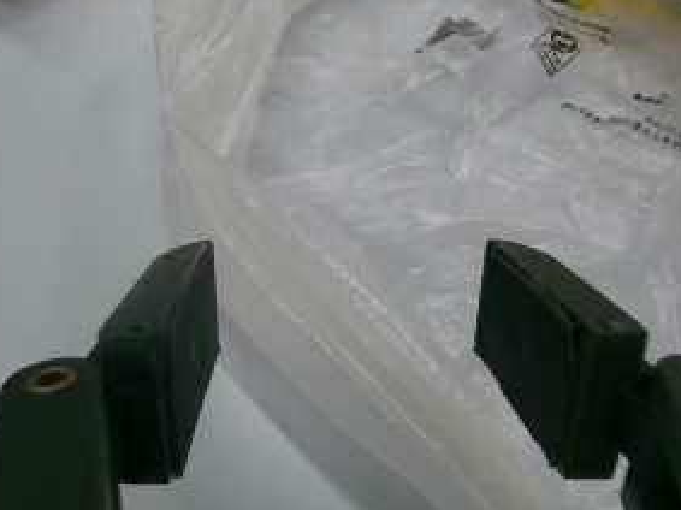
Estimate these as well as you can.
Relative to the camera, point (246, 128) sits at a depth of 22cm.
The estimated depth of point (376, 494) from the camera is 15cm.
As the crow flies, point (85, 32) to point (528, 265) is 28cm.
